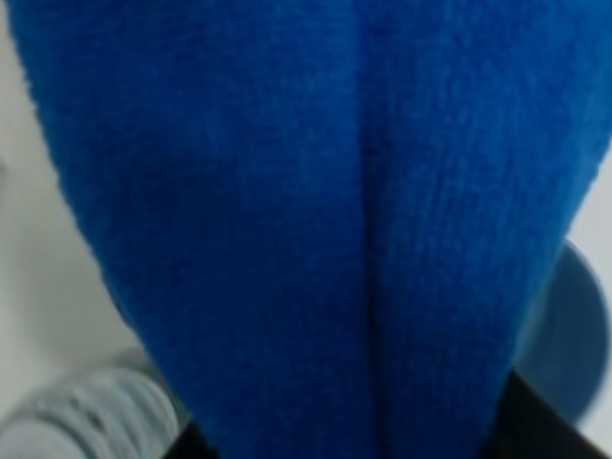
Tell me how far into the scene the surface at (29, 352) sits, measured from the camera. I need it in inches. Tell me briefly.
In camera coordinates, the surface at (29, 352) has a depth of 15.0in.
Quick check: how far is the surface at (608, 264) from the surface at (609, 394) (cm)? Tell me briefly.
distance from the surface at (608, 264) to the surface at (609, 394) is roughly 5.5cm
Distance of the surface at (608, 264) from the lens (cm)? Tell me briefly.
In this image, the depth of the surface at (608, 264) is roughly 35.3cm.
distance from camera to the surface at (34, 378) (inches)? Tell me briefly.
In this image, the depth of the surface at (34, 378) is roughly 14.9in.
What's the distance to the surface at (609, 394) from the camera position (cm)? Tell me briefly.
The surface at (609, 394) appears at a camera distance of 35.0cm.
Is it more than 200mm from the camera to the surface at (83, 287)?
Yes
